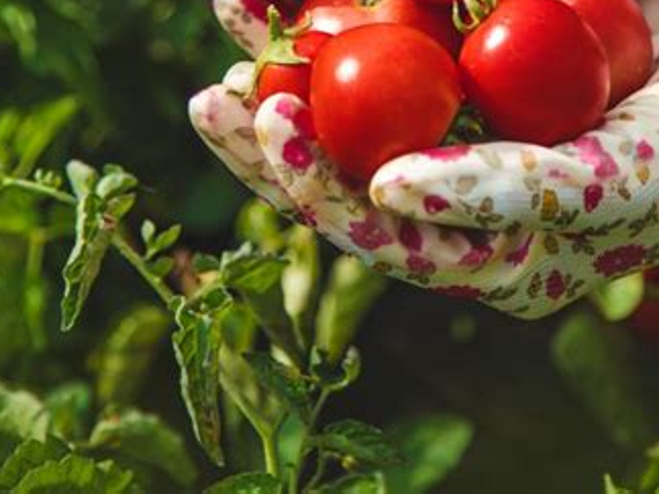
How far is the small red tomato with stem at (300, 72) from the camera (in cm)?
113.4
